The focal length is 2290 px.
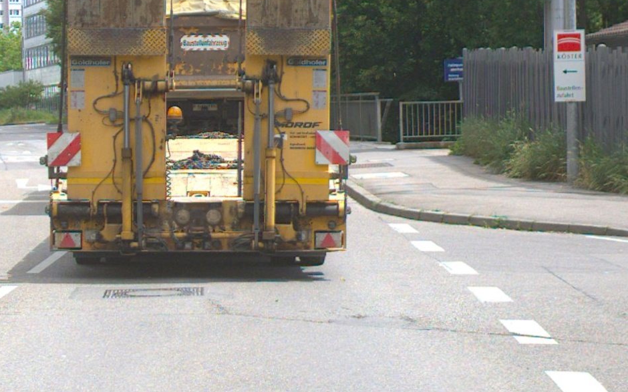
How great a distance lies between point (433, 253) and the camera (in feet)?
75.7

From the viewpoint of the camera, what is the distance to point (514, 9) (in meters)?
53.5

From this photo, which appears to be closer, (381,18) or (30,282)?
(30,282)

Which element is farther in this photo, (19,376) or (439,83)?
(439,83)

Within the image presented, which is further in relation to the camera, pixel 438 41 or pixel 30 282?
pixel 438 41

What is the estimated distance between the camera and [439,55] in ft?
202

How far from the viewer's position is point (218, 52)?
2999 centimetres

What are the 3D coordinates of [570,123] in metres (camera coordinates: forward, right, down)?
(34.21, 3.80, -1.06)

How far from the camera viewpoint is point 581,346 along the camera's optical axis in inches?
576

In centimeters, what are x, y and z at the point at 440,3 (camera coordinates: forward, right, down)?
(6009, 331, -502)

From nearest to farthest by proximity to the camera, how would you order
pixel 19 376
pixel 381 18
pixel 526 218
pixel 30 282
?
pixel 19 376, pixel 30 282, pixel 526 218, pixel 381 18

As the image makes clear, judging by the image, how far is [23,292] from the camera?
59.8ft

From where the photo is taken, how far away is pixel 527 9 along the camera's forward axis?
5357 centimetres

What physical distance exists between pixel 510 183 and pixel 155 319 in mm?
17780

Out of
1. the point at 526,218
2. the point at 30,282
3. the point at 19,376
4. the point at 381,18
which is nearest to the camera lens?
the point at 19,376

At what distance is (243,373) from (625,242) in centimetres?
1370

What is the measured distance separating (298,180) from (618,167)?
12.9 m

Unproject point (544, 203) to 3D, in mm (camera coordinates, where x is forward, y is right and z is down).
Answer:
(29327, 2930, 91)

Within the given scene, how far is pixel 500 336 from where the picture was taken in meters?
15.1

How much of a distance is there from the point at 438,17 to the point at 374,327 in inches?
1747

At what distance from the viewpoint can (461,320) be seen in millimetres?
16172

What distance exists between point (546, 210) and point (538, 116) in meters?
7.74

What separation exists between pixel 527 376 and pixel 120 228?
6903 millimetres
